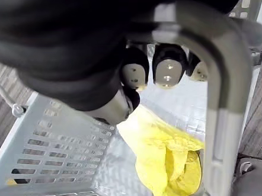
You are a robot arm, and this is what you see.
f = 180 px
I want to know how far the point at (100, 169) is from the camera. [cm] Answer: 39.2 centimeters.
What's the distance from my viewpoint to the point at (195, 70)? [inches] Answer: 3.6 inches.
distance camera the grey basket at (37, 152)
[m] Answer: 0.287 meters.
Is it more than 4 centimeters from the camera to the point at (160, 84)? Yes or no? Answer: Yes.
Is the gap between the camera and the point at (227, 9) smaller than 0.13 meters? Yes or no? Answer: Yes.
